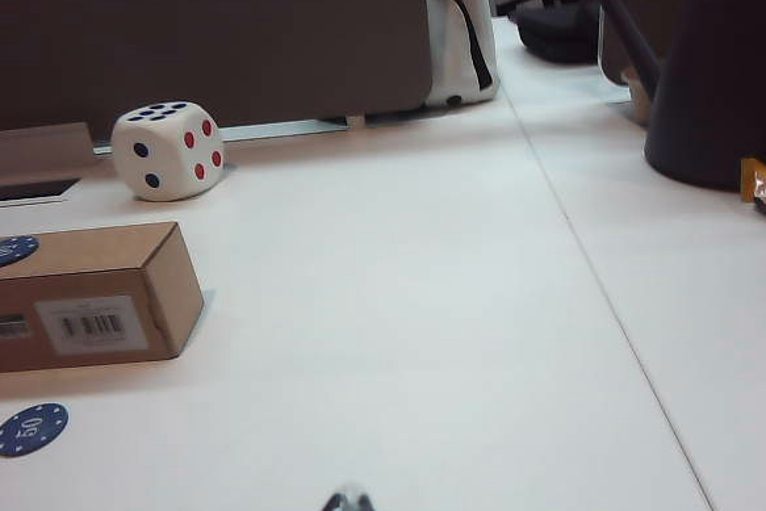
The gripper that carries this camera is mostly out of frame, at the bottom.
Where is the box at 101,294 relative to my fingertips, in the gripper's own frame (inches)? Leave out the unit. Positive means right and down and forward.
-7.0, 4.8, 9.1
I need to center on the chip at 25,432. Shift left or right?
left
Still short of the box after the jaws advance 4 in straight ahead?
Yes
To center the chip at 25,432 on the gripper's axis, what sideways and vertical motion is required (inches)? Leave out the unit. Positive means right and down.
-8.1, 6.8
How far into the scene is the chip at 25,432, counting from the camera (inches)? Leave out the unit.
13.1
